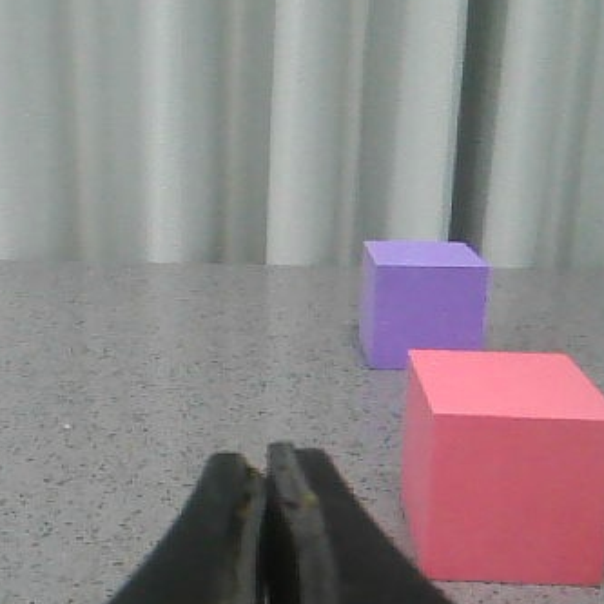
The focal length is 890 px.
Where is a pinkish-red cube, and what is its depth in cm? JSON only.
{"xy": [512, 439], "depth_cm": 28.1}
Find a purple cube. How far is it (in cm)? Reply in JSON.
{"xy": [425, 289], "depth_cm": 47.4}
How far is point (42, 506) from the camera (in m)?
0.338
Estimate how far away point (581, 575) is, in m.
0.295
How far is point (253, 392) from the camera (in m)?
0.450
